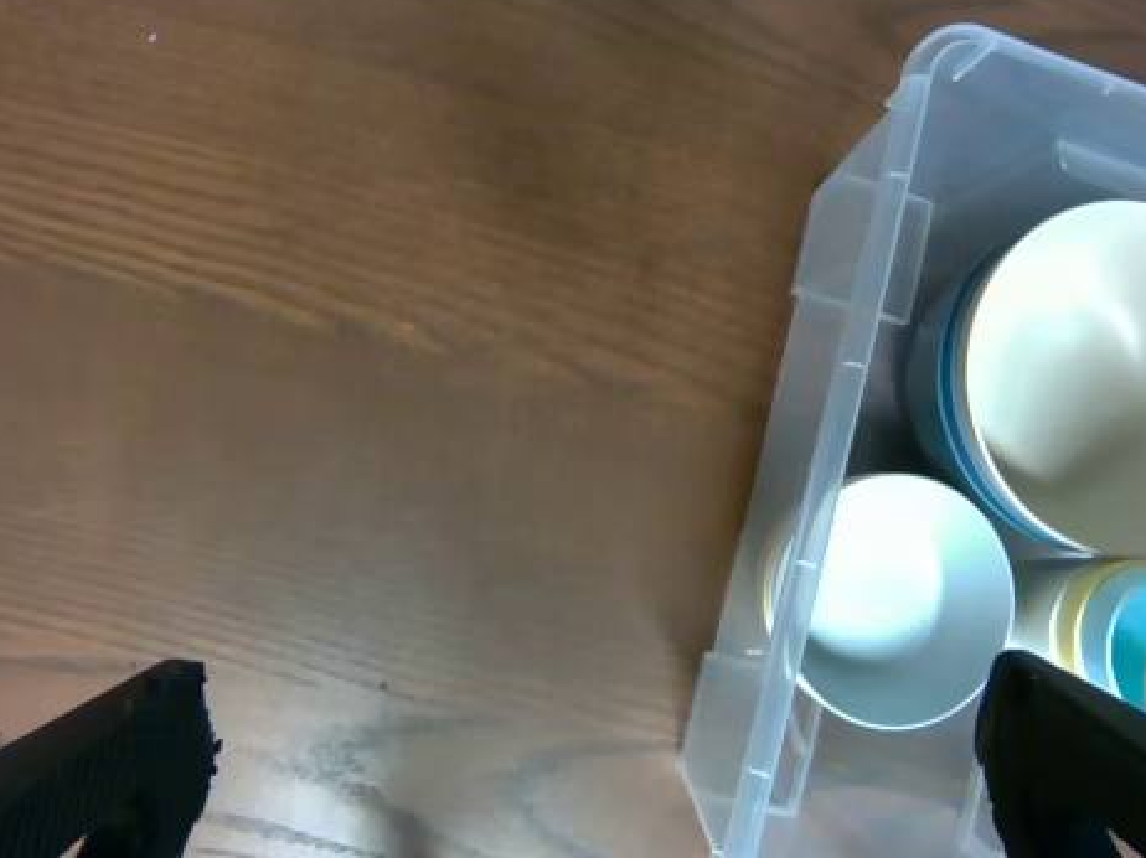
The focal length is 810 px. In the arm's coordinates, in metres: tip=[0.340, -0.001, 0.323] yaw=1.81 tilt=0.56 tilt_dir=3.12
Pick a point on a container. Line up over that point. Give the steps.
Container: pixel (1015, 135)
Where the gripper would land: (468, 527)
Error right in the picture ≈ 0.255 m
Error up in the picture ≈ 0.196 m
Picture right, in the arm's axes = (cos(yaw), sin(yaw)) = (cos(1.81), sin(1.81)) = (-0.237, 0.972)
Picture up, in the arm's axes = (-sin(yaw), cos(yaw)) = (-0.972, -0.237)
Move = error right * picture right + error up * picture up = 0.255 * (-0.237, 0.972) + 0.196 * (-0.972, -0.237) = (-0.251, 0.201) m
Target = tip + move = (0.340, -0.001) + (-0.251, 0.201) = (0.089, 0.200) m
Distance to move = sqrt((-0.251)^2 + 0.201^2) = 0.322 m
Lined up already (within 0.02 m)? 0.322 >= 0.02, so no
